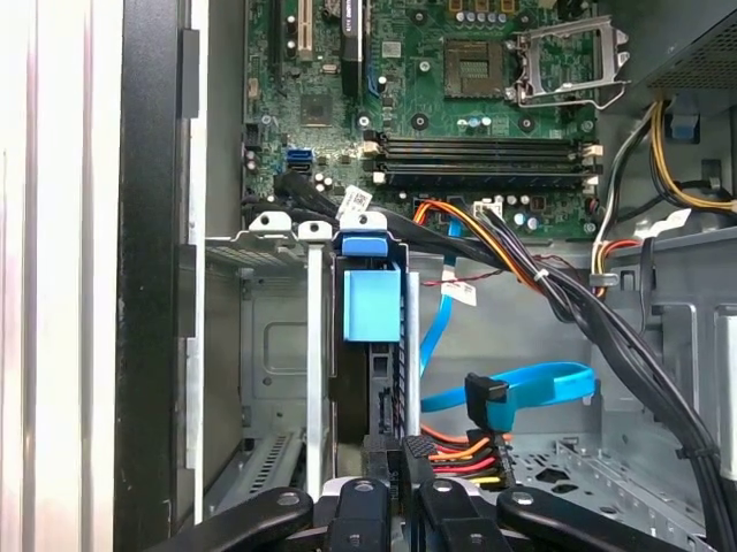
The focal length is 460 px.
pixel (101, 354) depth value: 32 cm
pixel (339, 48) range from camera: 31 cm
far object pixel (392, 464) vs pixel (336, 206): pixel (336, 206)
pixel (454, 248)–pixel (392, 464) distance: 14 cm
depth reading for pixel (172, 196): 15 cm
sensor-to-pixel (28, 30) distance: 33 cm
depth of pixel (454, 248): 26 cm
